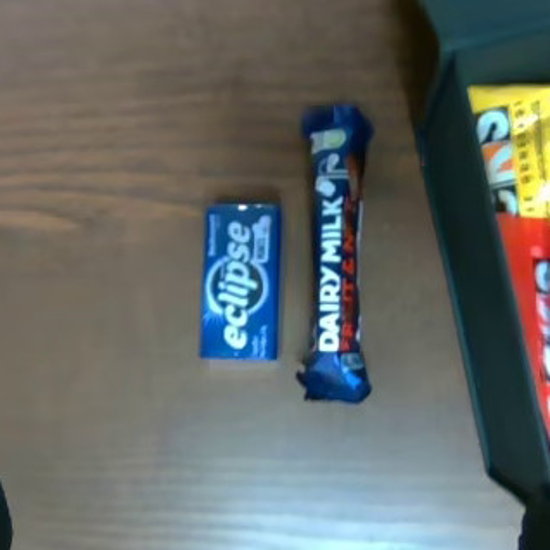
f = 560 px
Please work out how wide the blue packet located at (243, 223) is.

3.8 centimetres, roughly.

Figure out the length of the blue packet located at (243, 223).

close to 7.6 centimetres

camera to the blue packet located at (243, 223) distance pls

I'd estimate 27.9 centimetres.

